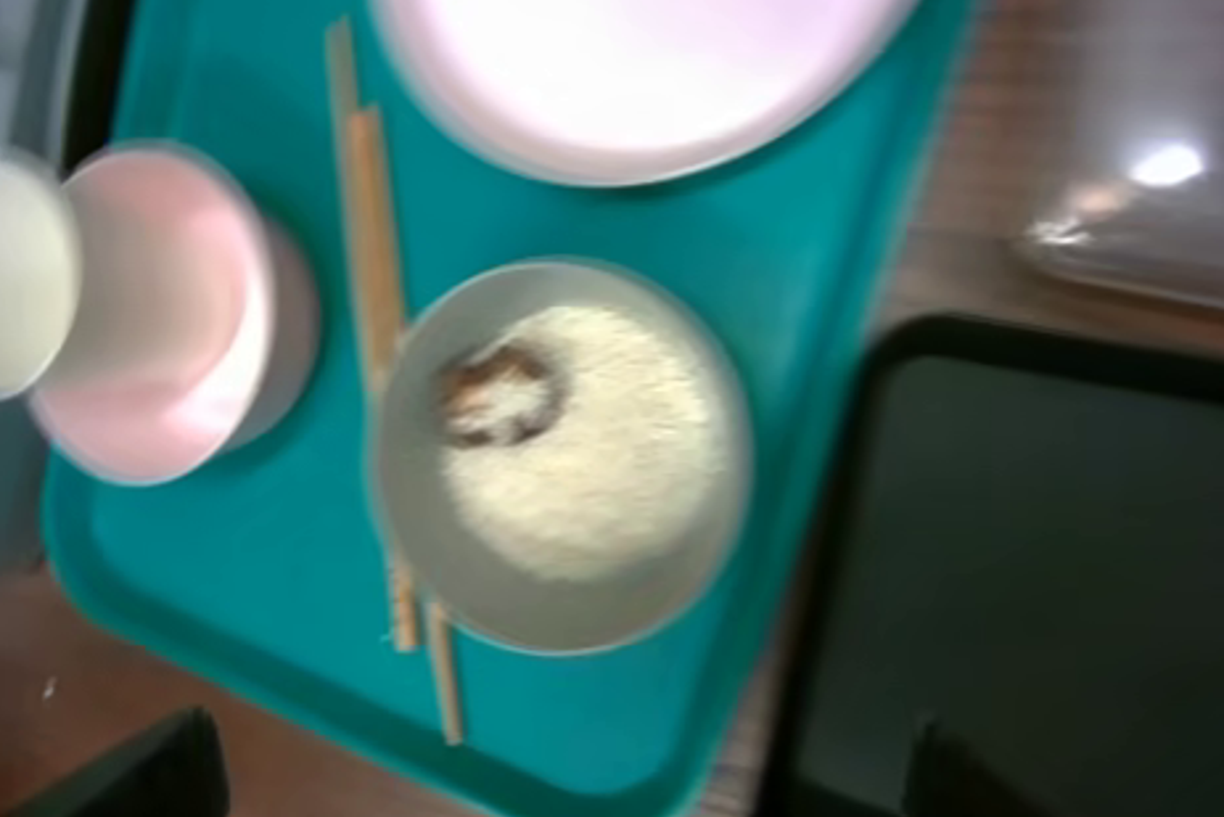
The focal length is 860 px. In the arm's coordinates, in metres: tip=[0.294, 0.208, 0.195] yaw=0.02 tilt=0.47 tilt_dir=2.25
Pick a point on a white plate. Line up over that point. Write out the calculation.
White plate: at (612, 75)
Going straight down, the gripper lands at: (735, 524)
Offset right in the picture ≈ -0.046 m
Offset up in the picture ≈ 0.146 m
Picture right, in the arm's axes = (cos(yaw), sin(yaw)) = (cos(0.02), sin(0.02)) = (1.000, 0.020)
Picture up, in the arm's axes = (-sin(yaw), cos(yaw)) = (-0.020, 1.000)
Move = offset right × picture right + offset up × picture up = -0.046 × (1.000, 0.020) + 0.146 × (-0.020, 1.000) = (-0.049, 0.145) m
Target = tip + move = (0.294, 0.208) + (-0.049, 0.145) = (0.245, 0.353) m
Length of the move = √((-0.049)² + 0.145²) = 0.153 m
Already lined up (within 0.02 m)? 0.153 ≥ 0.02, so no
